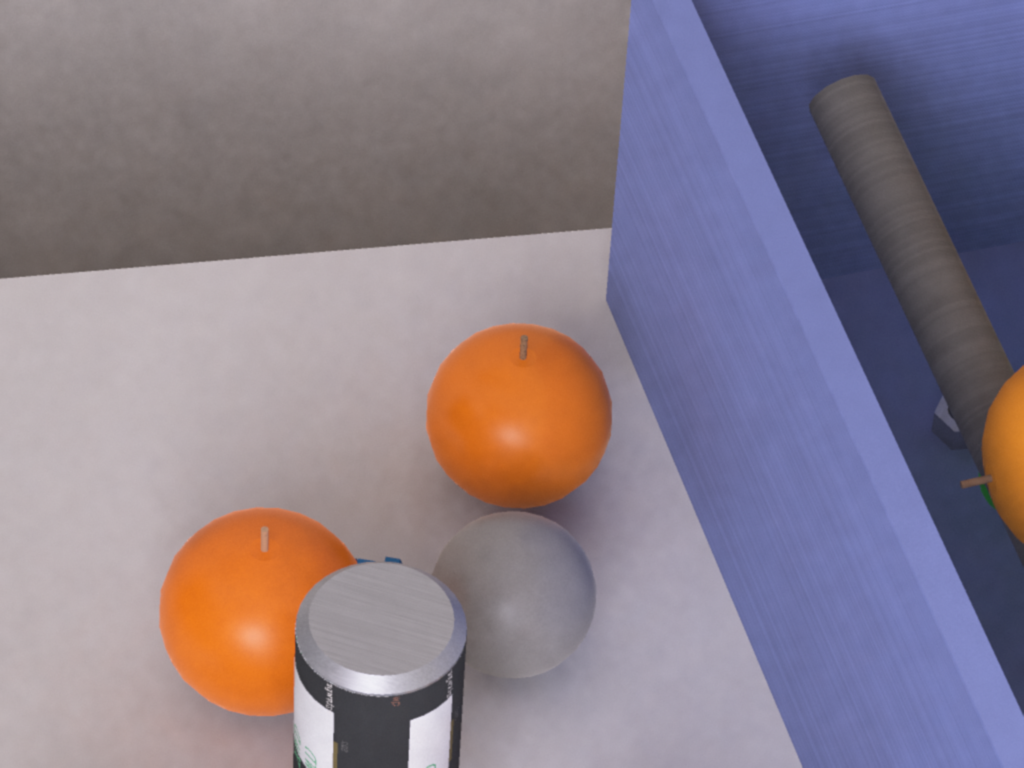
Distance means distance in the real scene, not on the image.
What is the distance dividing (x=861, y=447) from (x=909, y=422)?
0.774ft

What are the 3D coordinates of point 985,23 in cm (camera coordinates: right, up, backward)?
(16.7, 12.7, -165.8)

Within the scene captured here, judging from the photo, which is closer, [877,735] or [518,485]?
[877,735]

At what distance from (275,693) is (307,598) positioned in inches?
4.24

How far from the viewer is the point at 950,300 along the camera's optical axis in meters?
1.57

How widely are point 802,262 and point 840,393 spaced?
0.06 m

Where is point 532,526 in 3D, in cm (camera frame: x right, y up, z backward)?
(0.7, -4.8, -157.8)

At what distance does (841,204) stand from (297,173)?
15.32 inches

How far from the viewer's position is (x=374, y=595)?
4.767 ft

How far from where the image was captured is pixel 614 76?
2018 mm

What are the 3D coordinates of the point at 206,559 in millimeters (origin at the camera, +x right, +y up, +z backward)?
(-101, -58, -1555)

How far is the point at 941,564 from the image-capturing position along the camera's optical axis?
1424mm

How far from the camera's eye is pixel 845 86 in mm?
1604

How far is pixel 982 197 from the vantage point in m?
1.73

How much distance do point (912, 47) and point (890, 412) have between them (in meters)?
0.13

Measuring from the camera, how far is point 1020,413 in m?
1.49

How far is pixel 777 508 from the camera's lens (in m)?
1.55

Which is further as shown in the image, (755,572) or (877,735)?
(755,572)

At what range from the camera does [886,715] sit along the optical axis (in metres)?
1.48

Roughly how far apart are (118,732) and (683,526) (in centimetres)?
21.7
